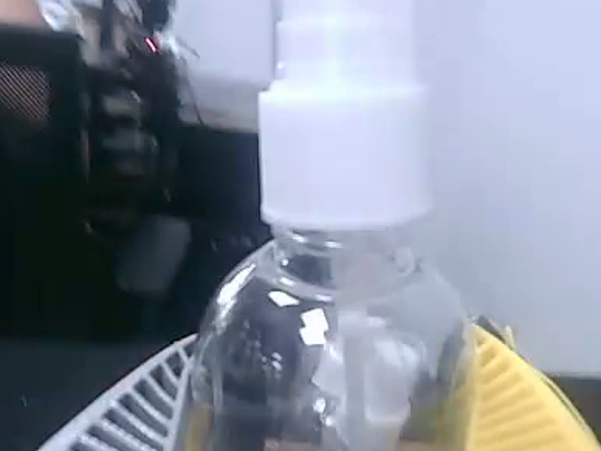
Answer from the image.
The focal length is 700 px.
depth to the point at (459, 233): 167cm.
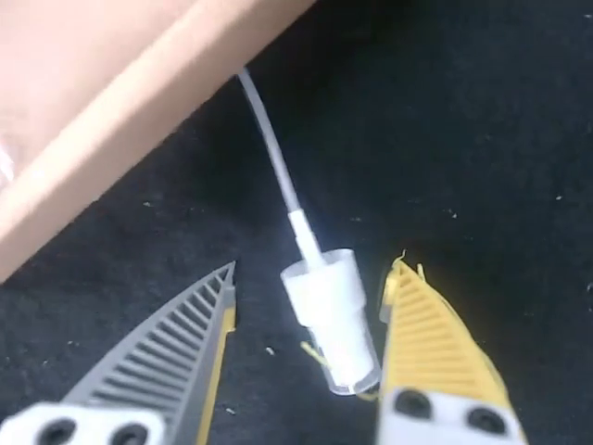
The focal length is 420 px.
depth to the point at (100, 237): 15cm.
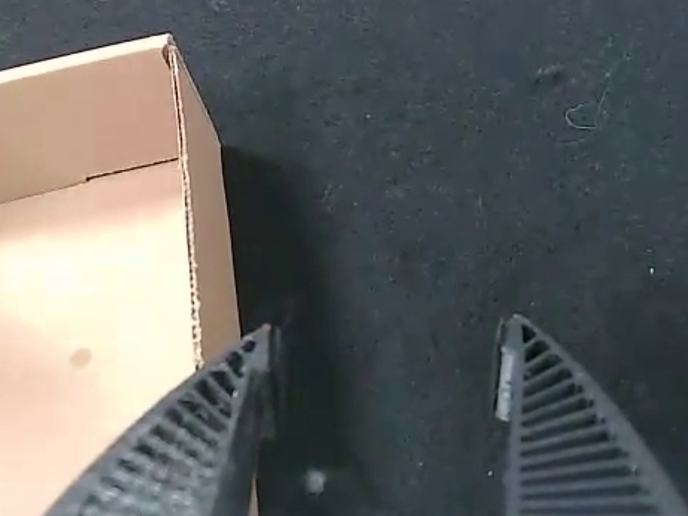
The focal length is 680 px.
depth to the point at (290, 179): 24cm.
